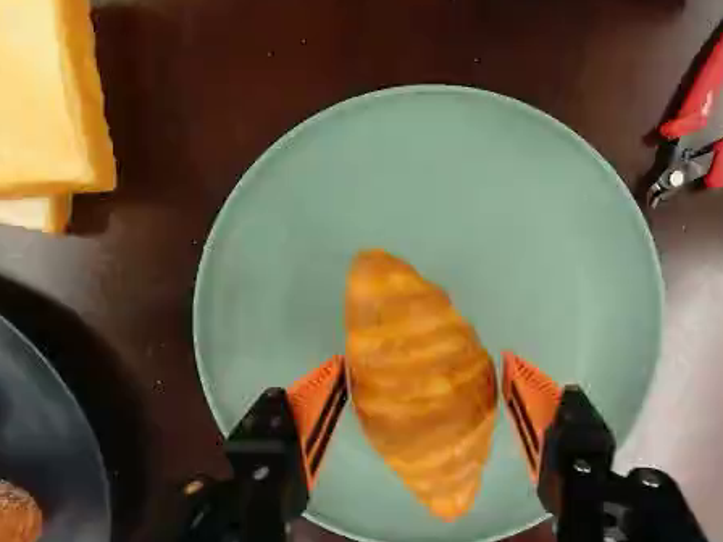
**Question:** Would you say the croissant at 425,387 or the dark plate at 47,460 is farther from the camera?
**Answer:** Farther: the dark plate

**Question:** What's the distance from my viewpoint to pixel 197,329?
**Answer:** Roughly 21.9 cm from the viewpoint.

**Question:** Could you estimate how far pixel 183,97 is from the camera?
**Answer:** It's 23.3 cm away.

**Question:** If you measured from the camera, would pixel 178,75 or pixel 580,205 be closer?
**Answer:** Pixel 580,205, by the look of it.

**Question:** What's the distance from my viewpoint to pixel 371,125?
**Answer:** Its depth is about 20.8 cm.

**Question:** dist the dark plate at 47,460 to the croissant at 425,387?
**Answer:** Best guess: 24.2 cm.

